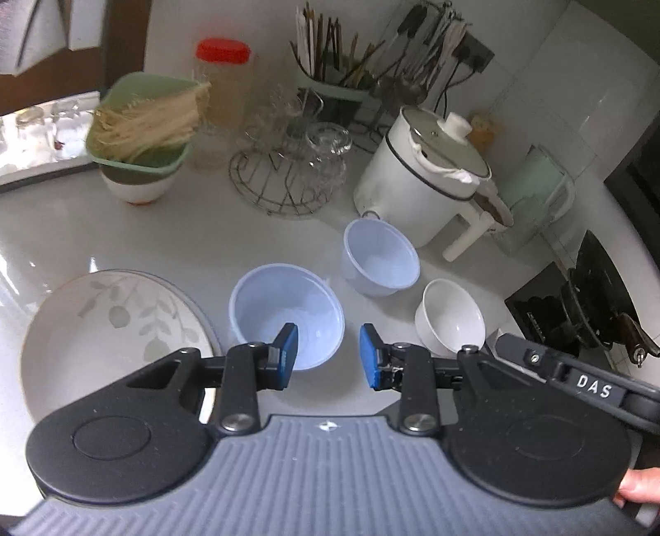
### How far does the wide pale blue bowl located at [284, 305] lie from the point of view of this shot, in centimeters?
36.2 cm

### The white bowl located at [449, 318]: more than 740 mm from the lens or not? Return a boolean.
false

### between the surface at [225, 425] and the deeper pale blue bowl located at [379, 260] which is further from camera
the deeper pale blue bowl located at [379, 260]

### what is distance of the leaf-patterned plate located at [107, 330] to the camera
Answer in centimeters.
23.2 cm

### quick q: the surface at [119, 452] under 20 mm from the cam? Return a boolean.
false

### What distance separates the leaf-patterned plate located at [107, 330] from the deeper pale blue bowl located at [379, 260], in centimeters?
37.9 cm

